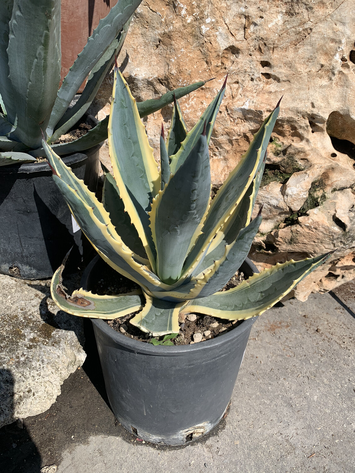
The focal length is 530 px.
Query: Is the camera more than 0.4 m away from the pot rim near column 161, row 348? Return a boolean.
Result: True
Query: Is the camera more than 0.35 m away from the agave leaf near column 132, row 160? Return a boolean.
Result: True
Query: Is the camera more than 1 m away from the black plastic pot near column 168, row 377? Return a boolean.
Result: False
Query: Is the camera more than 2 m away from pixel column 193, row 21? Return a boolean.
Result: False
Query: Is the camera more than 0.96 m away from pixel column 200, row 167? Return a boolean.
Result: False
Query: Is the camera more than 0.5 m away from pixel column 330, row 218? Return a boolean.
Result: True
